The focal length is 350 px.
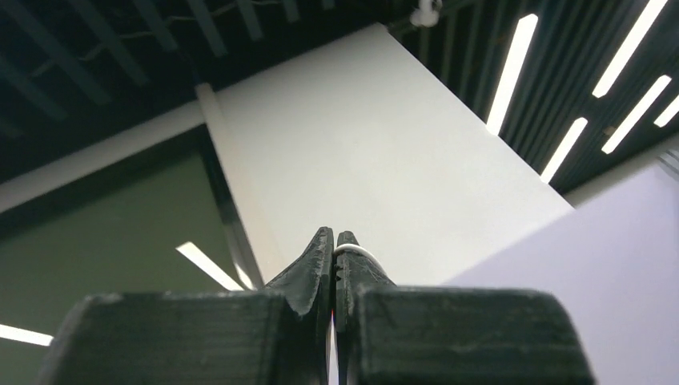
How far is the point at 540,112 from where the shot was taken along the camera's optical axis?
9.768ft

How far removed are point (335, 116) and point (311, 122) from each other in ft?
0.27

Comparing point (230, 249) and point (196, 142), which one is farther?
point (196, 142)

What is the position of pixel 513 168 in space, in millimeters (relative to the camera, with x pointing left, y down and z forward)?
(-481, -71, 950)

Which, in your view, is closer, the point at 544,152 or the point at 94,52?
the point at 94,52

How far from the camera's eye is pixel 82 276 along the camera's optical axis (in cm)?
114.4

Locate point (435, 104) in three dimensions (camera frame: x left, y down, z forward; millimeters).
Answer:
(-318, -298, 1146)

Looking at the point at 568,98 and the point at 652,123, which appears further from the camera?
the point at 652,123

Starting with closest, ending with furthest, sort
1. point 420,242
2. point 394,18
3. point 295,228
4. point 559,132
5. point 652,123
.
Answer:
point 420,242 < point 295,228 < point 394,18 < point 559,132 < point 652,123

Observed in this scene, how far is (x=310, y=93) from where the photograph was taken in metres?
1.29

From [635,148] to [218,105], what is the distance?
481.0 centimetres

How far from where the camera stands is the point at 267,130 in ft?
3.99

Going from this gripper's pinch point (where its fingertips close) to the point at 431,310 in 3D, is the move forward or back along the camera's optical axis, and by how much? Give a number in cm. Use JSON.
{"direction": "back", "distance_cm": 11.6}

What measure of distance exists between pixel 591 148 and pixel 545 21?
2.18 meters

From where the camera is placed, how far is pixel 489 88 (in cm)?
248.4

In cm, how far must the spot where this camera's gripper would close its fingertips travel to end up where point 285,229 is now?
84.3

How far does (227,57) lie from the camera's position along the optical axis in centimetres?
146.8

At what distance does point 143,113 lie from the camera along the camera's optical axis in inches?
55.11

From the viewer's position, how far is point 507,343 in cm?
3.1

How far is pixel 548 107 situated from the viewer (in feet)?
9.72

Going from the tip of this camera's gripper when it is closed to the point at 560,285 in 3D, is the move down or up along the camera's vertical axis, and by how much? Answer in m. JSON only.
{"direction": "down", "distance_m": 0.173}

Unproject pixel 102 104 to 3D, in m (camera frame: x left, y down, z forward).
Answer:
(0.959, -0.364, 1.386)

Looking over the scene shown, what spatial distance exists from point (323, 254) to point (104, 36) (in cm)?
151.1

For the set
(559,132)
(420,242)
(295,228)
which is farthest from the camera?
(559,132)

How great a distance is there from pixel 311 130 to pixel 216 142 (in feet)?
1.15

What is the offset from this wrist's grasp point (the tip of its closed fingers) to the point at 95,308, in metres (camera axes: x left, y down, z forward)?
(0.022, -0.006, -0.115)

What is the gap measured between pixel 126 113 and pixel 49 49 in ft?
1.01
